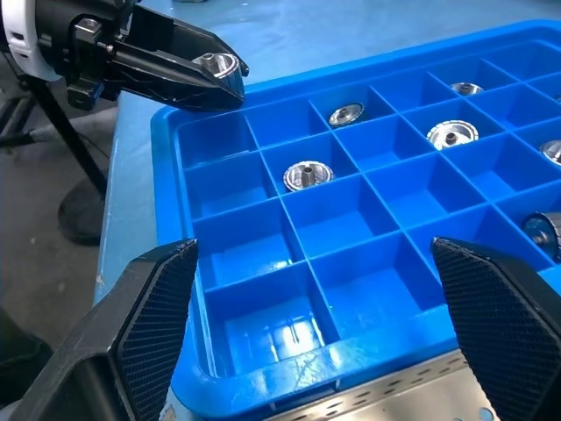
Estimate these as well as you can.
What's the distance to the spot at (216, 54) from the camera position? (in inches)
roughly 8.3 inches
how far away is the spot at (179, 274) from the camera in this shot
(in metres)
roughly 0.087 metres
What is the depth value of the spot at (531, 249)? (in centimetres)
roughly 18.1 centimetres
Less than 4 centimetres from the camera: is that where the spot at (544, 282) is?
no
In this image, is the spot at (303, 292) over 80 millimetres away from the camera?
yes
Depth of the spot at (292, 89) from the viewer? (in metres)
roughly 0.283 metres
